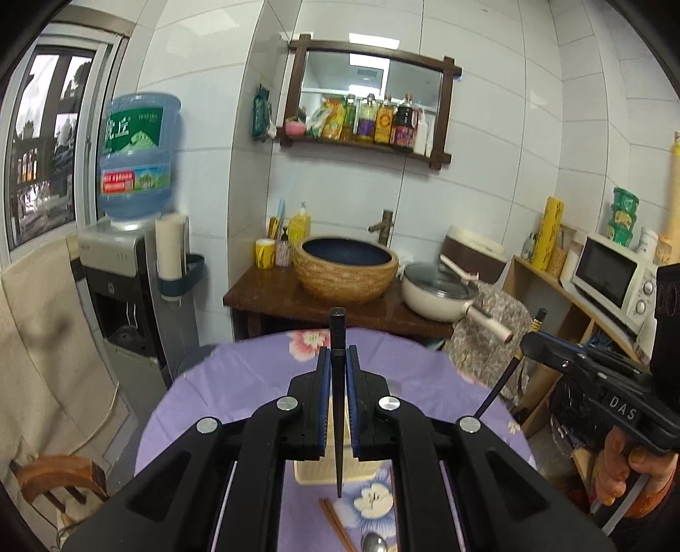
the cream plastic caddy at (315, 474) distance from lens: 12.2 inches
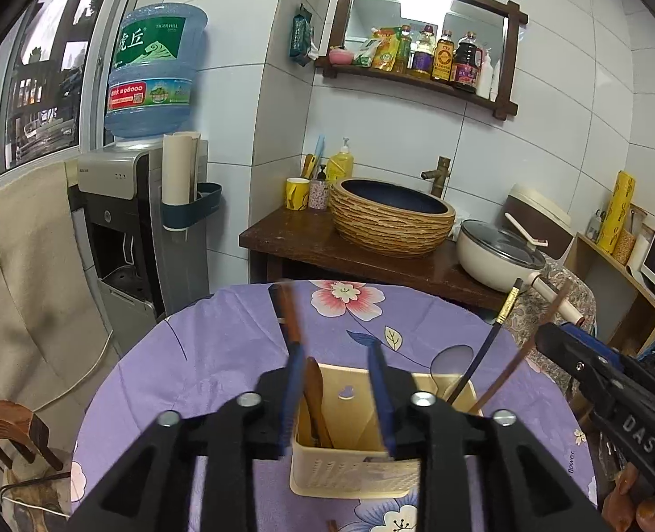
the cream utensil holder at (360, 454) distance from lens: 5.3 inches
